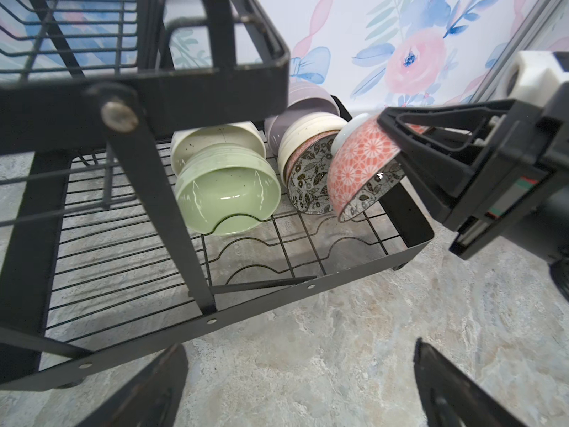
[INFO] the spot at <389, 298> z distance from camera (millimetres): 291
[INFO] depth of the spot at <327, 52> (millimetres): 434
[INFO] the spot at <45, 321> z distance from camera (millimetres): 235
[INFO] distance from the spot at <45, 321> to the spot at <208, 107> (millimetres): 280
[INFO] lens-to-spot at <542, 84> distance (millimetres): 144
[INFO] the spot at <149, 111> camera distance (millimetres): 72
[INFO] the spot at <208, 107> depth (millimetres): 76
